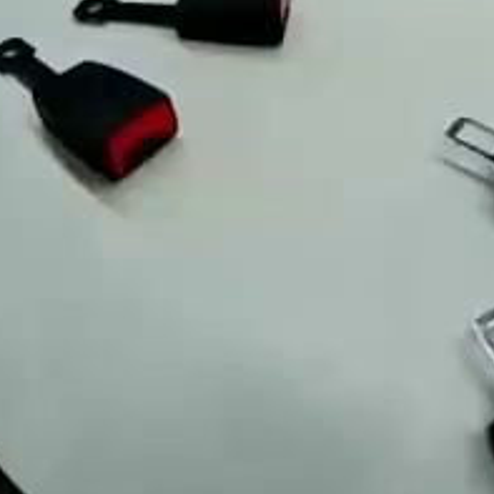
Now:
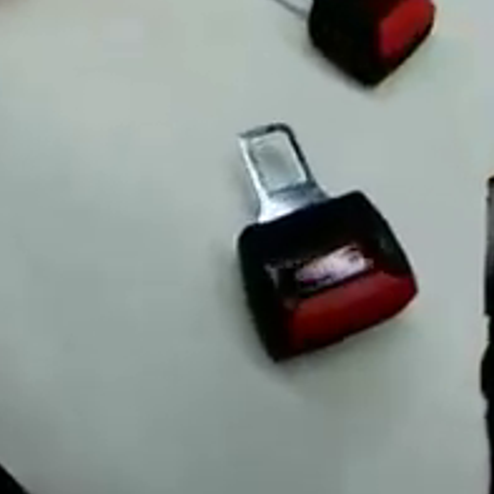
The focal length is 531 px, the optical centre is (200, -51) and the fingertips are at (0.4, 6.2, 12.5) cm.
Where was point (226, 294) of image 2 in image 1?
[479, 470]
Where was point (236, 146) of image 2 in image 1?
[469, 331]
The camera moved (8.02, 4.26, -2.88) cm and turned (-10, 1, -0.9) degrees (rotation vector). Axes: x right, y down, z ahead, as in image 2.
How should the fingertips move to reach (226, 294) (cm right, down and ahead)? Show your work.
Match in image 1: (479, 470)
Lens distortion: too large to triangulate
Depth ≈ 15.5 cm
Right of the camera ≈ 0.9 cm
Down from the camera ≈ 11.9 cm
Offset = (right, down, depth) - fingertips = (0.9, 11.9, 15.5) - (0.4, 6.2, 12.5) = (0.5, 5.7, 3.0) cm
Would closing now pinch that exact spot? no
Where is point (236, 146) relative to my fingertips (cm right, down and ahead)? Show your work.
Match in image 1: (469, 331)
Lens distortion: too large to triangulate
Depth ≈ 20.7 cm
Right of the camera ≈ 1.5 cm
Down from the camera ≈ 8.1 cm
Offset = (right, down, depth) - fingertips = (1.5, 8.1, 20.7) - (0.4, 6.2, 12.5) = (1.1, 1.9, 8.2) cm
Would closing now pinch that exact spot? no
